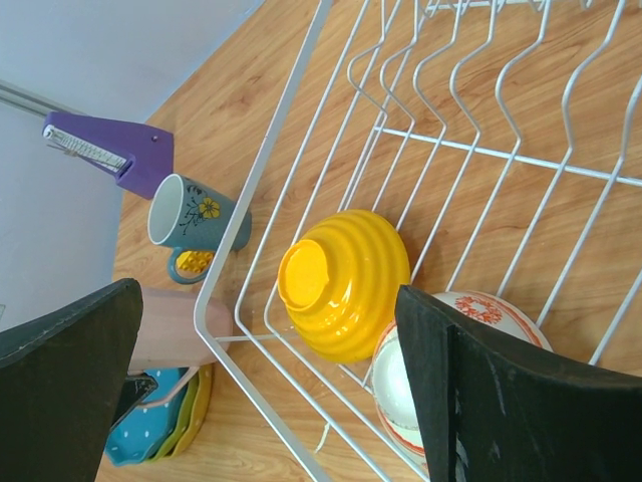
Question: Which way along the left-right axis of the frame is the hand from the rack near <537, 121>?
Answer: left

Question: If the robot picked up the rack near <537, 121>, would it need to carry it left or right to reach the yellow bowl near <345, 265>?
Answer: left

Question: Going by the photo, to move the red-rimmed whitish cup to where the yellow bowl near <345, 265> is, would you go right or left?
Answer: left

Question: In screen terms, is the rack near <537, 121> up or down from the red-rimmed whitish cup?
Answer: up

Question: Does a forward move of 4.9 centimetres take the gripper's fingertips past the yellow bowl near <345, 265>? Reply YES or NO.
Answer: NO

